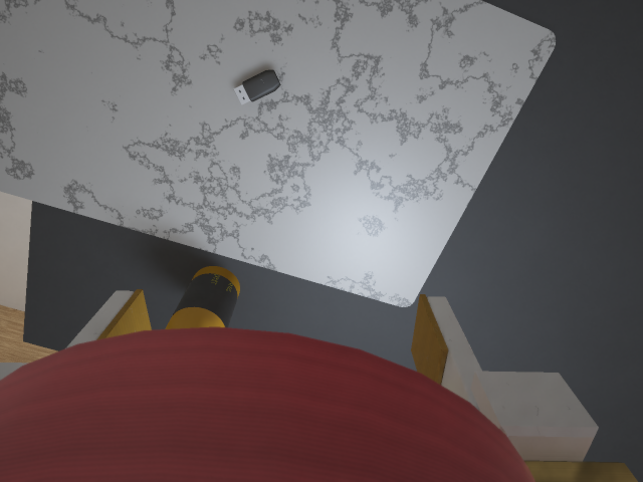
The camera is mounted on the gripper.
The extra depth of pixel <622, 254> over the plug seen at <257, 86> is 8.5 centimetres.
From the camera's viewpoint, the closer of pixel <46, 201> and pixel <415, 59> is pixel <415, 59>.
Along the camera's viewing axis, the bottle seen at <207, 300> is 35.9 centimetres out.
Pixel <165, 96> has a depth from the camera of 33.4 centimetres.
